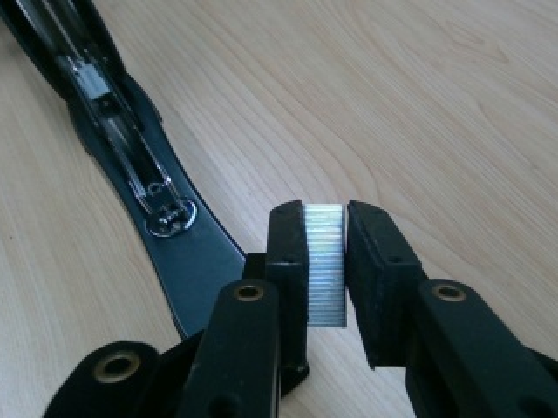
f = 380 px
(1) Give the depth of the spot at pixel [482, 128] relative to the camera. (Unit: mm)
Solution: About 250 mm
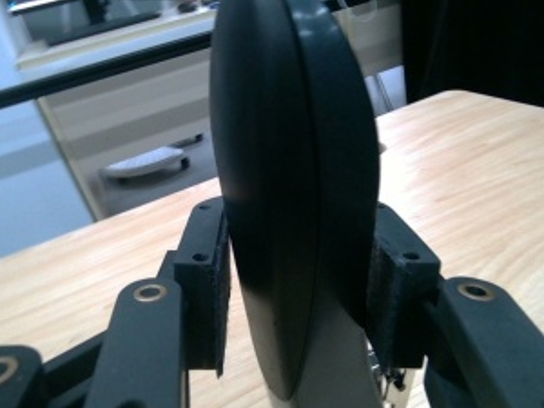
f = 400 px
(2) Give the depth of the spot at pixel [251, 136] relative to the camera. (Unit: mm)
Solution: About 70 mm
